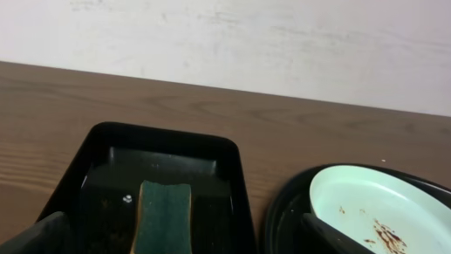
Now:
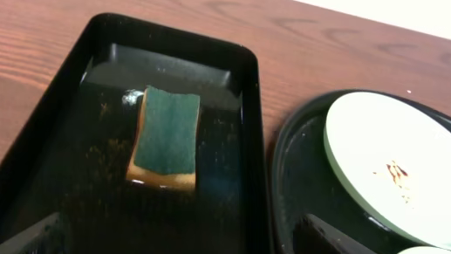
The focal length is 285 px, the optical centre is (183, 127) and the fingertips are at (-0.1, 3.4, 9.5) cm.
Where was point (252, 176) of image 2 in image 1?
out of view
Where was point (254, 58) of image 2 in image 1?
[235, 147]
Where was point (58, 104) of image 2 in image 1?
[63, 205]
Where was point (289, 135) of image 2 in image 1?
[277, 213]
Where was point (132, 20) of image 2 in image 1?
[127, 126]
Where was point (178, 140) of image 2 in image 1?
[173, 227]
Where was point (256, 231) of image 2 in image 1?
out of view
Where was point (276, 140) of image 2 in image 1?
[265, 218]
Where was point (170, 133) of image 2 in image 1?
[166, 221]
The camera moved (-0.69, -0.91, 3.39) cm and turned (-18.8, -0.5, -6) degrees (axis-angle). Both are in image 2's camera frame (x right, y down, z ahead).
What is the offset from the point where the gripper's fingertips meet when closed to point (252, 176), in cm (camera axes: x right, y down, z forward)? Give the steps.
Same point in image 1: out of view, so can't triangulate
Estimated depth ≈ 24.4 cm
Right of the camera = (x - centre x) * depth / focal length = (252 - 183) * 24.4 / 285 = 5.9 cm
Down from the camera = (y - centre y) * depth / focal length = (176 - 127) * 24.4 / 285 = 4.2 cm
From the fingertips = (right, down, depth) - fingertips = (5.9, 4.2, 24.4) - (-0.1, 3.4, 9.5) = (6.0, 0.8, 14.9) cm
If I closed now, would that point be between the fingertips? no
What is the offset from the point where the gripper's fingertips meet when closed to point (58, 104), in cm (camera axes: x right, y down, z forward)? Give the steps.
Same point in image 1: (63, 205)
Lens distortion: small
Without the rotation = (63, 205) rotated by (18.8, 0.5, 6) degrees = (67, 97)
Parallax in x = 67 - 58 = 9 px, too small to triangulate
Estimated depth ≈ 24.5 cm
Right of the camera = (x - centre x) * depth / focal length = (58 - 183) * 24.5 / 285 = -10.7 cm
Down from the camera = (y - centre y) * depth / focal length = (104 - 127) * 24.5 / 285 = -2.0 cm
From the fingertips = (right, down, depth) - fingertips = (-10.7, -2.0, 24.5) - (-0.1, 3.4, 9.5) = (-10.6, -5.4, 15.0) cm
If I closed now, would that point be between the fingertips? no
